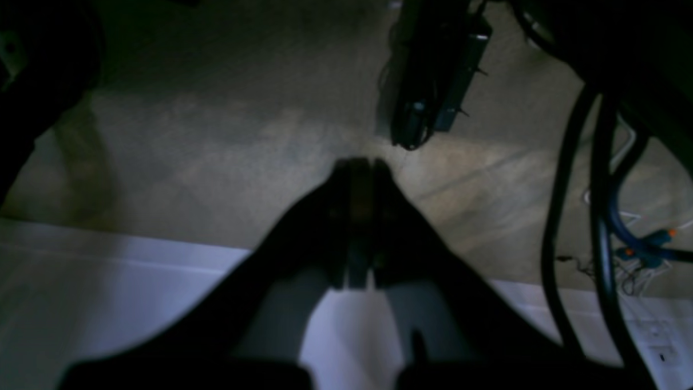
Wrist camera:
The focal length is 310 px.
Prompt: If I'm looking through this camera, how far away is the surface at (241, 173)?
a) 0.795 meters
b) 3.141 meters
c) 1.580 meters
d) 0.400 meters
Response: a) 0.795 meters

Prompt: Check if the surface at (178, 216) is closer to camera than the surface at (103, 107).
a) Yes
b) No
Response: b) No

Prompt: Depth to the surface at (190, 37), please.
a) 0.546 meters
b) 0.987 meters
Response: a) 0.546 meters

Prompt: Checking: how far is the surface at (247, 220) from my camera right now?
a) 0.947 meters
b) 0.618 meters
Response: a) 0.947 meters

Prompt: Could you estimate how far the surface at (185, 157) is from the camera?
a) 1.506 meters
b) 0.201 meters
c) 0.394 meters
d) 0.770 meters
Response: d) 0.770 meters

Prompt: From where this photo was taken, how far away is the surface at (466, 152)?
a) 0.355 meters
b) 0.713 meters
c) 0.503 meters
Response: b) 0.713 meters

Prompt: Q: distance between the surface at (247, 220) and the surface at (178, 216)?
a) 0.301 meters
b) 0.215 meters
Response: b) 0.215 meters

